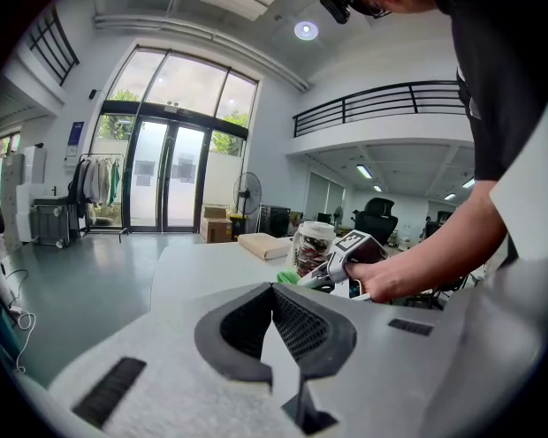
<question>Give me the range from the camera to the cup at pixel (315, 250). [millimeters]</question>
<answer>288 mm</answer>
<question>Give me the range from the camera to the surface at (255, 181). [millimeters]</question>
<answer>2566 mm</answer>
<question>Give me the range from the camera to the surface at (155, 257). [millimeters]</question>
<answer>1500 mm</answer>
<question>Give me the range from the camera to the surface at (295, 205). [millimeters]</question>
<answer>4285 mm</answer>
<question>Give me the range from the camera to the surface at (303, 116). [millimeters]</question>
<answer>3357 mm</answer>
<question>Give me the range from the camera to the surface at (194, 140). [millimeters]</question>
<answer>2363 mm</answer>
